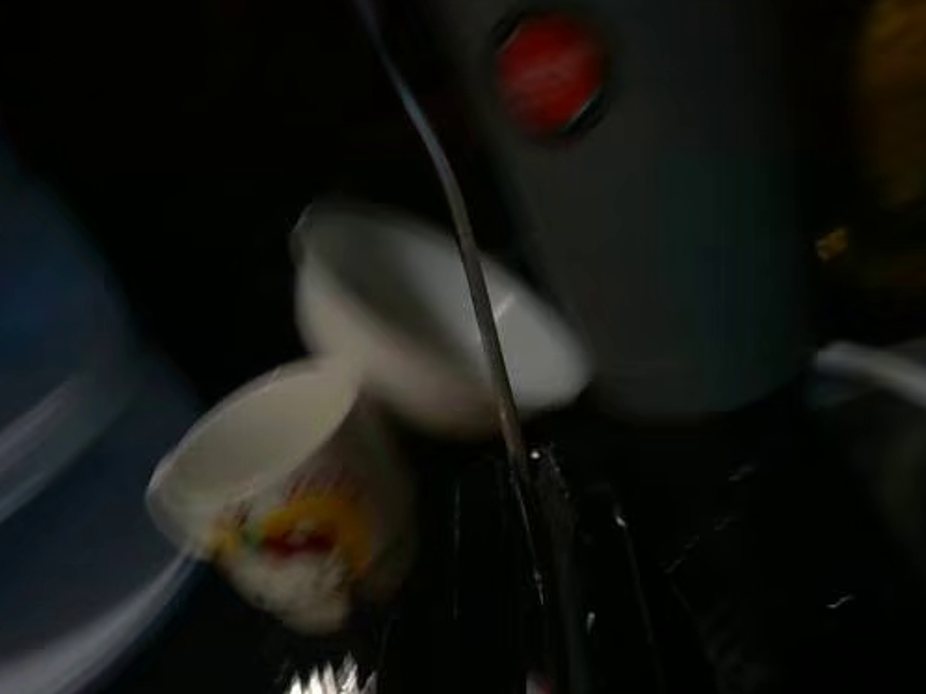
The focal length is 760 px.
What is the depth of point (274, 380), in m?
0.34
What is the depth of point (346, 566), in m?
0.31
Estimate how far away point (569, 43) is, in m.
0.27
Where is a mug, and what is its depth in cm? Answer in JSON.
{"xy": [285, 488], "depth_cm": 28.7}
